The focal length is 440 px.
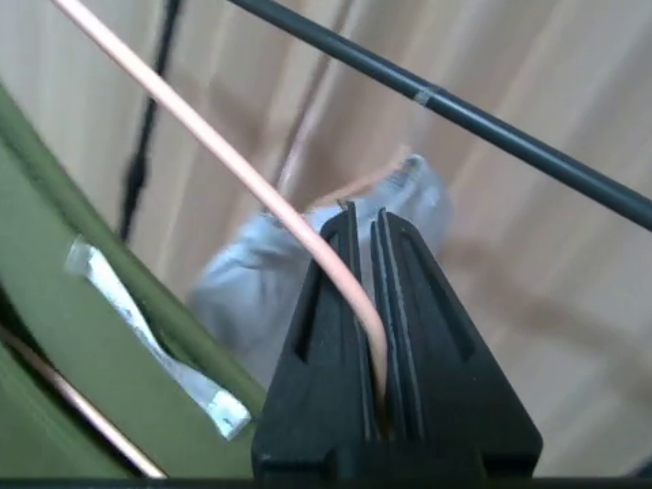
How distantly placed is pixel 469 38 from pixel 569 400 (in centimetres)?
55.8

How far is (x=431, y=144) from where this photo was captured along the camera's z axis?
61.4cm

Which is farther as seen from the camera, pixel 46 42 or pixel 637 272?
pixel 46 42

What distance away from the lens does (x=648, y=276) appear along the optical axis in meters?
0.557

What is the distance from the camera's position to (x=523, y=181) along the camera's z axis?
1.925ft

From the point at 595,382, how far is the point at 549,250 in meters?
0.225

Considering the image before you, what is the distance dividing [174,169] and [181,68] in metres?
0.184

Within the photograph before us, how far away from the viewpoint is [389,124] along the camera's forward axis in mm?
628

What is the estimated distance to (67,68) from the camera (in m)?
0.841

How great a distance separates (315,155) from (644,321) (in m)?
0.525

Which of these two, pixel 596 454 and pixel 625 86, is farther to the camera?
pixel 596 454

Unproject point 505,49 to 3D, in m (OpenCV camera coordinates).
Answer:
(0.218, -0.236, 0.526)

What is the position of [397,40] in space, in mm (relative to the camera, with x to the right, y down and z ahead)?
(94, -268, 573)

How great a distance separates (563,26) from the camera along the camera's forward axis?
49.3 centimetres

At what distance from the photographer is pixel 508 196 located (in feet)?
1.983

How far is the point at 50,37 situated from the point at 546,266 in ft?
3.116

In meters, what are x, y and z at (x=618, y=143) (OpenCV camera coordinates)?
(0.352, -0.122, 0.516)

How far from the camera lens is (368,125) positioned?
2.112ft

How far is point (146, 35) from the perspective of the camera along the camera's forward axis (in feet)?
2.441

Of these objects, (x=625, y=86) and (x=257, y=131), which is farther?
(x=257, y=131)

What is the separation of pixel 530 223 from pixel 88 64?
807 mm
